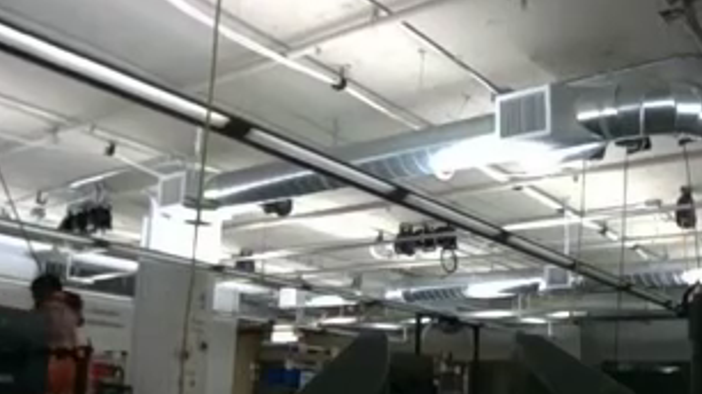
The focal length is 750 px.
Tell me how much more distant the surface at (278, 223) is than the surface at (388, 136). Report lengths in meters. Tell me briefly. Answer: 1.40 meters, approximately.
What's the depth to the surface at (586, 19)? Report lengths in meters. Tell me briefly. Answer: Close to 3.53 meters.
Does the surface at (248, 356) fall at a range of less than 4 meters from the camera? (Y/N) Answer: N
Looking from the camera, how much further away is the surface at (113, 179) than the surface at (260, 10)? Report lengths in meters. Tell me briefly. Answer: That's about 1.96 meters.
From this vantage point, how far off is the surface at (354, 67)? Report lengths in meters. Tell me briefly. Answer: 4.05 meters.
